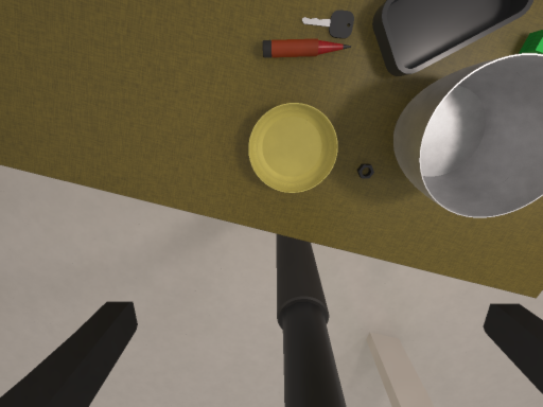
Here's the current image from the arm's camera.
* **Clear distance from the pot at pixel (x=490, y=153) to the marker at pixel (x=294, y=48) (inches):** 4
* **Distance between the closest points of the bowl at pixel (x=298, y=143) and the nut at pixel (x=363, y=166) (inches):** 2
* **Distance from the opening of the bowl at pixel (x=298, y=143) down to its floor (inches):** 1
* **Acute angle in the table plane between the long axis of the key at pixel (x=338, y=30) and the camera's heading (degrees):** 86
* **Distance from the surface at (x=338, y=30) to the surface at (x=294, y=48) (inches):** 2
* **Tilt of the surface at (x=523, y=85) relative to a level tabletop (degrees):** 82
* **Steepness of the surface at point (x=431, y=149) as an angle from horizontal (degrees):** 0
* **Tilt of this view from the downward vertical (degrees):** 21
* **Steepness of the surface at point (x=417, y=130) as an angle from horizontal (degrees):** 89
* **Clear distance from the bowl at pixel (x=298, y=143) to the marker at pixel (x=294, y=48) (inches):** 2
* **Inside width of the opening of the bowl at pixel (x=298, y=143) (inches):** 4
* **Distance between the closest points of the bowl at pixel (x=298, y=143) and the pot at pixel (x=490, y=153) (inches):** 3
